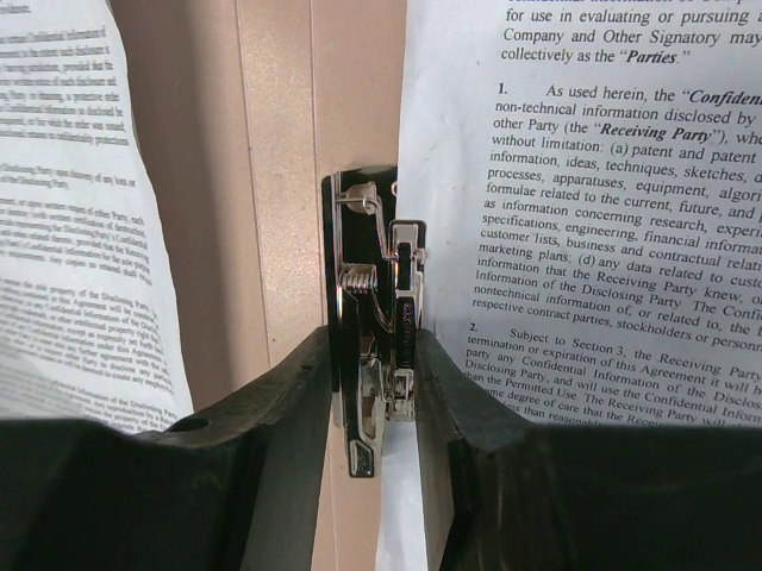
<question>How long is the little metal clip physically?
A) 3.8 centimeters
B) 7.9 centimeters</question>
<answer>B</answer>
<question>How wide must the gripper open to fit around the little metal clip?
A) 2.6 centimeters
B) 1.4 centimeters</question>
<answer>A</answer>
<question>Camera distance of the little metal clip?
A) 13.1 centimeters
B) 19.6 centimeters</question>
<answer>A</answer>
